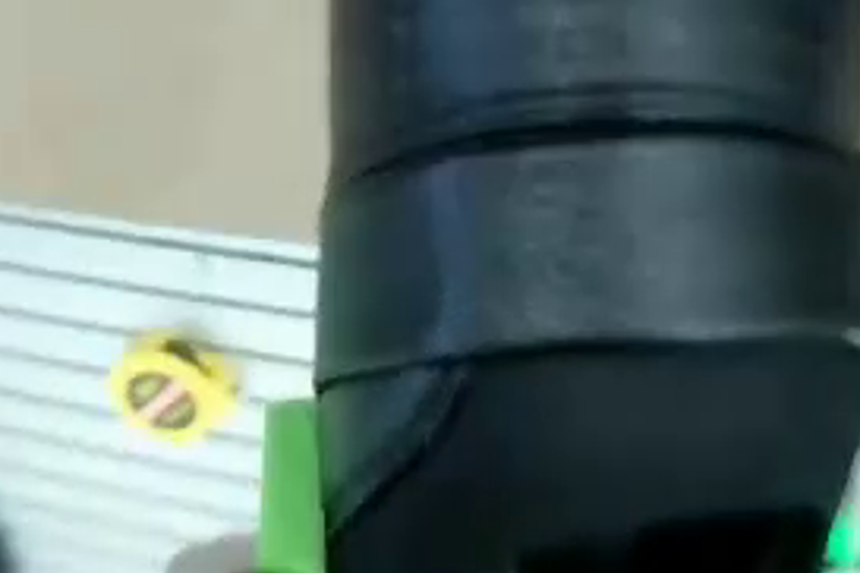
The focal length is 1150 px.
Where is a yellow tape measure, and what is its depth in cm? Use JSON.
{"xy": [174, 385], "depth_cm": 56.8}
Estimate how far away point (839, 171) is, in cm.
10.2
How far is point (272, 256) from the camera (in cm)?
53.7
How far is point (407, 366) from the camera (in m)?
0.104
